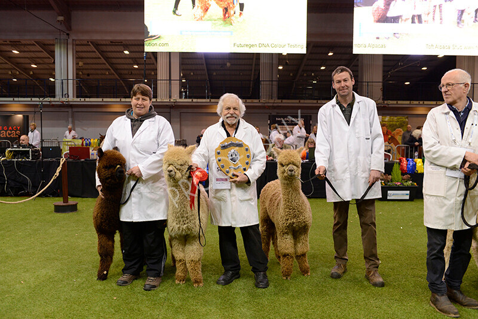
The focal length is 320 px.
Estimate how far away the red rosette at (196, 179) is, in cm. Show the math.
Edges: (194, 169), (192, 209)
Physical size ≈ 33.9 cm
Apparent size = √((194 − 192)² + (209 − 169)²) = 40 px
Distance = focal length × physical size / apparent size = 320 × 33.9 / 40 = 271.2 cm
